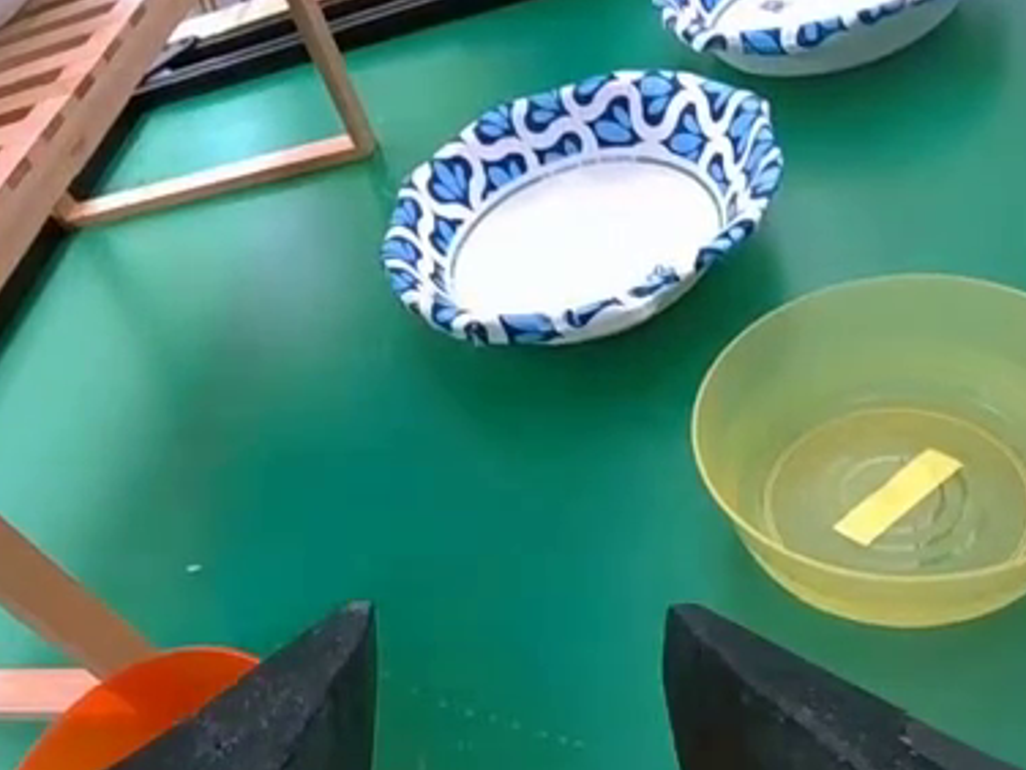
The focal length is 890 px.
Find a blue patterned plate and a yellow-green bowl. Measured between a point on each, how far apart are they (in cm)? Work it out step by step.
Blue patterned plate: at (588, 195), depth ~ 46.0 cm
Yellow-green bowl: at (899, 367), depth ~ 30.5 cm
Gap in the image plane ~ 13.8 cm
Depth gap = 46.0 - 30.5 = 15.5 cm
Total distance = sqrt(gap in the image plane**2 + depth gap**2) = sqrt(13.8**2 + 15.5**2) = 20.8 cm
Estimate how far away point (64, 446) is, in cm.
50.1
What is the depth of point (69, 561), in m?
0.44
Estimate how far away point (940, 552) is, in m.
0.28
